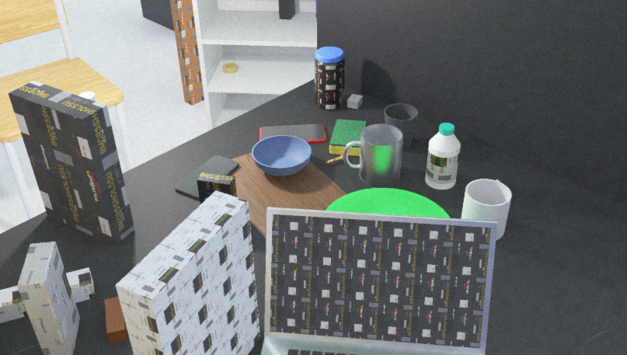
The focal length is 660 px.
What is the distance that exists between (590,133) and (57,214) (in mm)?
1086

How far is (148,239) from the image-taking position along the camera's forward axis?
1272 mm

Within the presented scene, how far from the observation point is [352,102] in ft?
5.469

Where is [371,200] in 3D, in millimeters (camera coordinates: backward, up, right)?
(-1344, -46, 120)

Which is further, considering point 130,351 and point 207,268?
point 130,351

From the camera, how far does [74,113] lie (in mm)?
1109

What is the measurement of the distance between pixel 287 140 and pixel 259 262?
369mm

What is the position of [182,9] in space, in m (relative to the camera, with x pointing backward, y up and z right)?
(-2.830, 0.725, -0.564)

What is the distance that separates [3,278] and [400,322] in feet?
2.364

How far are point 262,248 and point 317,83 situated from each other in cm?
55.0

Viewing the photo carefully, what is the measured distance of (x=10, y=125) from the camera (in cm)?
207.2

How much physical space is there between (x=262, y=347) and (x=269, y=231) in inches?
7.42

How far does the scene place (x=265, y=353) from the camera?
103.1 centimetres

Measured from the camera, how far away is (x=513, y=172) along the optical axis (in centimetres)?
143.7

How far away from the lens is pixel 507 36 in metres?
1.361

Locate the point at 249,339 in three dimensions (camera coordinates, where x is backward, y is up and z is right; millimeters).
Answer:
(-1035, -256, -101)

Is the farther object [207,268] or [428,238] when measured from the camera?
[428,238]

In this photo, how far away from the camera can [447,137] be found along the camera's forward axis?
133.5cm

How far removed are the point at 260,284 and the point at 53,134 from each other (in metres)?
0.454

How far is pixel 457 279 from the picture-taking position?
1003 mm
